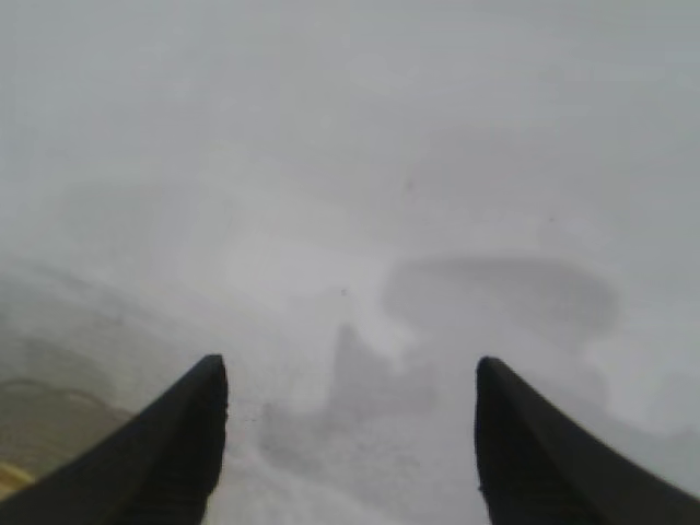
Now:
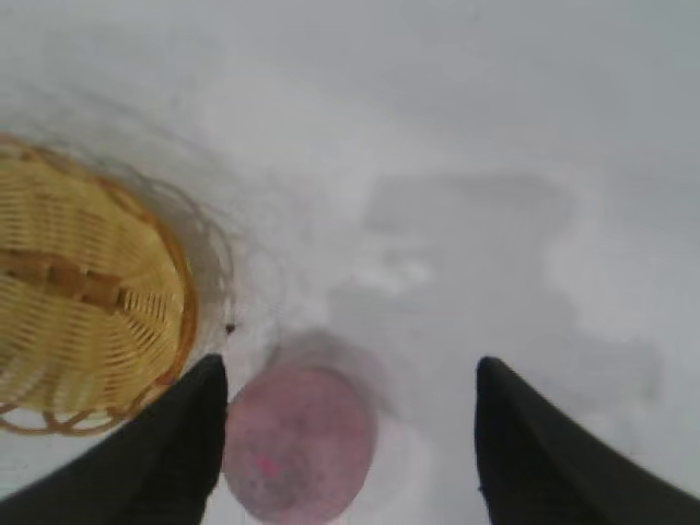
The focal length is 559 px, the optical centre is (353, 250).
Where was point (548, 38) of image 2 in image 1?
[480, 199]
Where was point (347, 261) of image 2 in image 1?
[316, 474]
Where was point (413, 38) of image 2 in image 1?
[346, 221]
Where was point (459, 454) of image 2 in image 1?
out of view
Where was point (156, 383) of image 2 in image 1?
out of view
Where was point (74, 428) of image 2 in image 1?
out of view
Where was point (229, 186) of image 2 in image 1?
hidden
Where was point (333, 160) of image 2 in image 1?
[284, 359]
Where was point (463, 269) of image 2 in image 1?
[444, 465]
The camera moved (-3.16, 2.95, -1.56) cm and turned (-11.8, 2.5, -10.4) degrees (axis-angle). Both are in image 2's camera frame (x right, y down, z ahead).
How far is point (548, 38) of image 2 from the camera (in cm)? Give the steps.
Same point in image 1: (480, 199)
Lens distortion: small
Without the rotation = (480, 199) rotated by (11.8, -2.5, 10.4) degrees = (477, 103)
Shift in x = 477 - 548 = -71 px
Pixels from centre = 477 - 353 = 124 px
Depth = (focal length * move right - pixels from centre * move ahead) / shift = (559 * (-3.16) - 124 * (-1.56)) / (-71) = (-1766.44 - (-193.44)) / (-71) = -1573 / (-71) = 22.2 cm
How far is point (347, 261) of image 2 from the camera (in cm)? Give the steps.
Same point in image 1: (316, 474)
Lens distortion: small
Without the rotation = (316, 474) rotated by (11.8, -2.5, 10.4) degrees = (266, 339)
Shift in x = 266 - 347 = -81 px
Pixels from centre = 266 - 353 = -87 px
Depth = (focal length * move right - pixels from centre * move ahead) / shift = (559 * (-3.16) - (-87) * (-1.56)) / (-81) = (-1766.44 - 135.72) / (-81) = -1902.16 / (-81) = 23.5 cm
